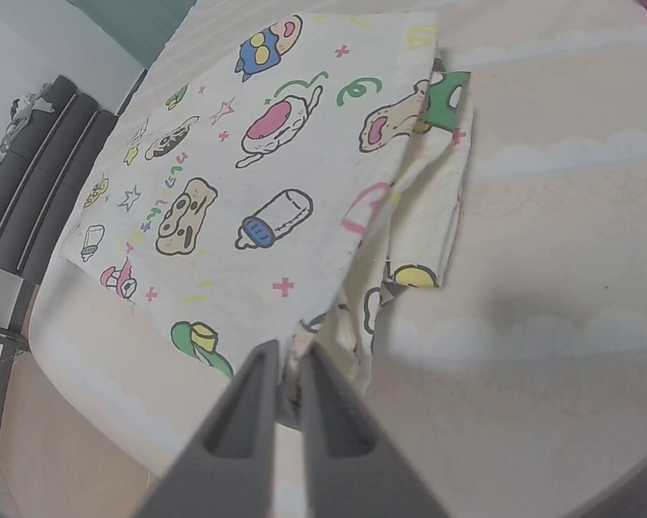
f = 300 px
viewer distance to pixel (20, 186): 102.6cm.
viewer distance to pixel (27, 209): 106.9cm.
viewer distance to pixel (296, 155): 12.5cm.
viewer distance to pixel (136, 337): 17.7cm.
viewer distance to pixel (532, 272): 10.4cm.
